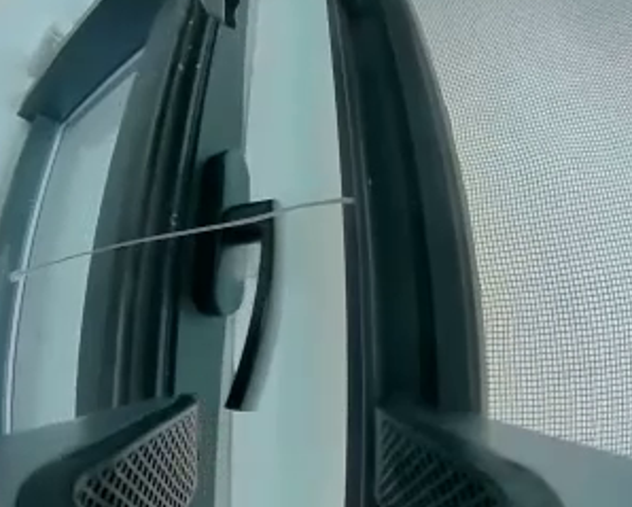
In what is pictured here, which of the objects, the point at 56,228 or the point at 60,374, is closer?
the point at 60,374

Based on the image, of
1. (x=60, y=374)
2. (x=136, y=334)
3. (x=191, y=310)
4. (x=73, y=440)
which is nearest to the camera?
(x=73, y=440)

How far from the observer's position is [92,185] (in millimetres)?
515

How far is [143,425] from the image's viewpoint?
2.75 inches

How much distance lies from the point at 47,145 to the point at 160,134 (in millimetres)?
718

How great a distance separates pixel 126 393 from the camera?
0.146 m

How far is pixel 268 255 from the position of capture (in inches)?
7.34

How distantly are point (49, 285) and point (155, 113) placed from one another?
0.548 metres

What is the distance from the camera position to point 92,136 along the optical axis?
0.560m

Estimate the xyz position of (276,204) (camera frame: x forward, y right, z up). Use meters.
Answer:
(0.200, -0.025, 0.031)

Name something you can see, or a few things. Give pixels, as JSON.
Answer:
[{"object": "bar", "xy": [348, 124]}]

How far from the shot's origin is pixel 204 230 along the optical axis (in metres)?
0.199

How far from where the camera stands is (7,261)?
1.751 feet

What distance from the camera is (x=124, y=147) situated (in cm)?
20.3

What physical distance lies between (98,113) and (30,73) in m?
0.319

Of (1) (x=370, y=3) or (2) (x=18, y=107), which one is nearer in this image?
(1) (x=370, y=3)

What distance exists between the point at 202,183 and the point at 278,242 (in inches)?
2.89

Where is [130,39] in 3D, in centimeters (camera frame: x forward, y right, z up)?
(46.5, -33.7, 40.1)
